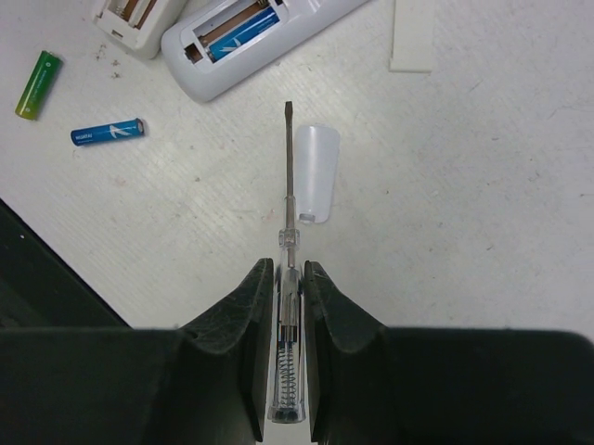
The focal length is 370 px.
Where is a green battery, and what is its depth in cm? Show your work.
Location: (48, 64)
Edges: (24, 118), (53, 55)
Size in the image = √((53 - 24)² + (118 - 55)²) = 69 px
True size ≈ 4.3 cm
Distance from the camera = focal length · true size / size in the image = 370 · 4.3 / 69 = 23.1 cm
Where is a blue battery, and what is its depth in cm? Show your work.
Location: (131, 129)
Edges: (71, 139), (143, 126)
Size in the image = √((143 - 71)² + (139 - 126)²) = 73 px
True size ≈ 4.6 cm
Distance from the camera = focal length · true size / size in the image = 370 · 4.6 / 73 = 23.3 cm
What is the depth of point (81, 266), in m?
0.25
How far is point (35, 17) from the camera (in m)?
0.22
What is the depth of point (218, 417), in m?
0.05
